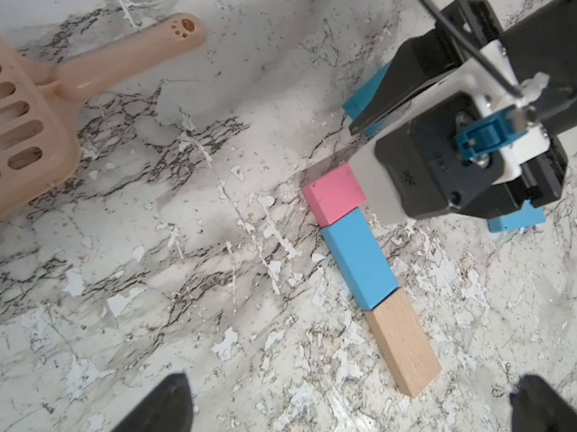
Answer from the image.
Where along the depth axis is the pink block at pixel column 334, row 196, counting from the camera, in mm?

274 millimetres

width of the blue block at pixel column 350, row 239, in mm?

30 millimetres

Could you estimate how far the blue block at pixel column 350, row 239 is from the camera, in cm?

27.1 centimetres

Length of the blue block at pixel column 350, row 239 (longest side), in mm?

58 millimetres

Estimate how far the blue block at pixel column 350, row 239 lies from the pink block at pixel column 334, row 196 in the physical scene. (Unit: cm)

2.9 centimetres

